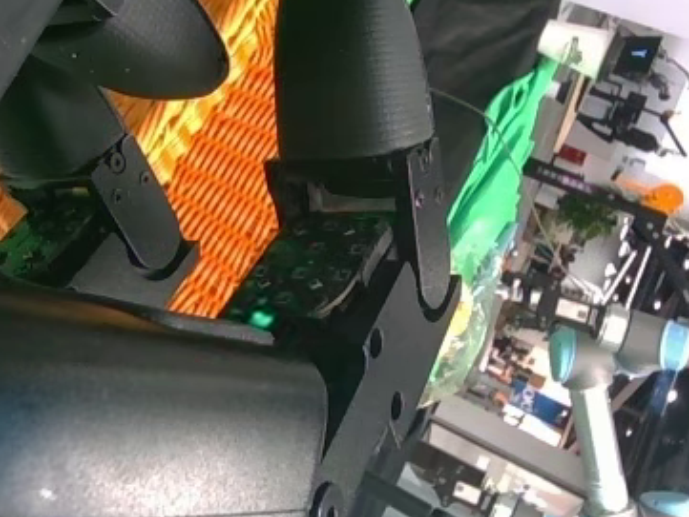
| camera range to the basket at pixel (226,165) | 51 cm |
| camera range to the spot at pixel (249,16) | 37 cm |
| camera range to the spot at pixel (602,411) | 157 cm |
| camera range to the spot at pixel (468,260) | 114 cm |
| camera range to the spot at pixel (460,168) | 108 cm |
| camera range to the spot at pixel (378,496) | 89 cm |
